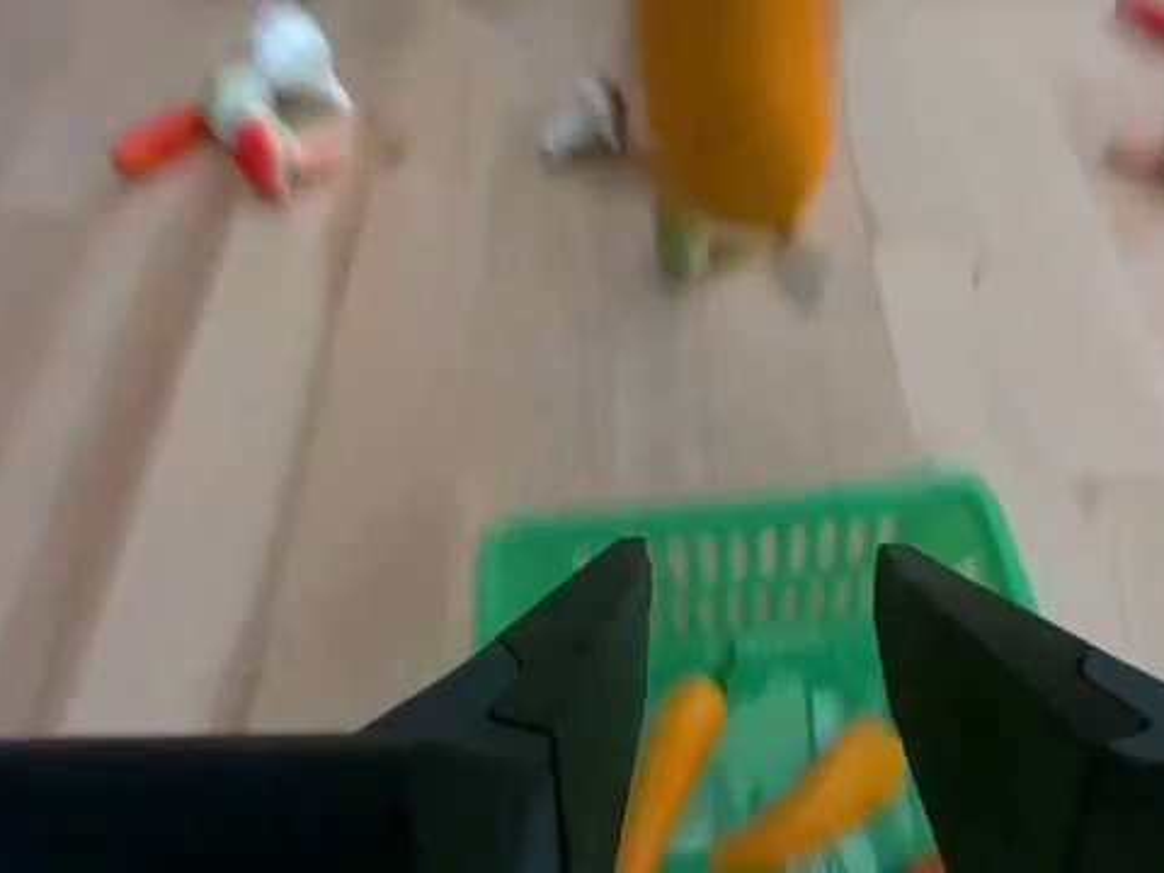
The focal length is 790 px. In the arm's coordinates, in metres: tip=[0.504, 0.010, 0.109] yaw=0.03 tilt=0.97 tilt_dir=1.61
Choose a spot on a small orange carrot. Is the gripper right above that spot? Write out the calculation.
Small orange carrot: at (847, 786)
Spot straight below the gripper: (743, 758)
Error right in the picture ≈ 0.024 m
Error up in the picture ≈ -0.009 m
Picture right, in the arm's axes = (cos(yaw), sin(yaw)) = (cos(0.03), sin(0.03)) = (1.000, 0.030)
Picture up, in the arm's axes = (-sin(yaw), cos(yaw)) = (-0.030, 1.000)
Move = error right * picture right + error up * picture up = 0.024 * (1.000, 0.030) + (-0.009) * (-0.030, 1.000) = (0.024, -0.008) m
Target = tip + move = (0.504, 0.010) + (0.024, -0.008) = (0.528, 0.002) m
Distance to move = sqrt(0.024^2 + (-0.008)^2) = 0.025 m
Lined up (within 0.02 m)? 0.025 >= 0.02, so no
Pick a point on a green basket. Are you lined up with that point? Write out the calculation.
Green basket: at (762, 558)
Spot straight below the gripper: (743, 758)
Error right in the picture ≈ 0.005 m
Error up in the picture ≈ 0.035 m
Picture right, in the arm's axes = (cos(yaw), sin(yaw)) = (cos(0.03), sin(0.03)) = (1.000, 0.030)
Picture up, in the arm's axes = (-sin(yaw), cos(yaw)) = (-0.030, 1.000)
Move = error right * picture right + error up * picture up = 0.005 * (1.000, 0.030) + 0.035 * (-0.030, 1.000) = (0.004, 0.035) m
Target = tip + move = (0.504, 0.010) + (0.004, 0.035) = (0.508, 0.045) m
Distance to move = sqrt(0.004^2 + 0.035^2) = 0.035 m
Lined up (within 0.02 m)? 0.035 >= 0.02, so no
